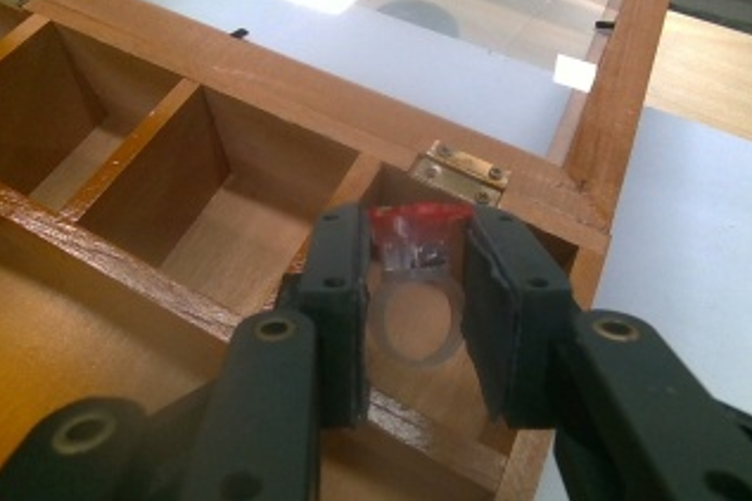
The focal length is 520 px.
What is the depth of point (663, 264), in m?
0.187
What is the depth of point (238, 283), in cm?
17.8
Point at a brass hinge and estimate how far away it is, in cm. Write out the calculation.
Pixel: (449, 169)
Opposite edges: (419, 156), (502, 192)
Span in pixels = √((502 - 419)² + (192 - 156)²) = 90 px
Actual span ≈ 2.5 cm
Distance = focal length · actual span / span in pixels = 520 · 2.5 / 90 = 14.4 cm
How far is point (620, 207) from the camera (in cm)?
19.9
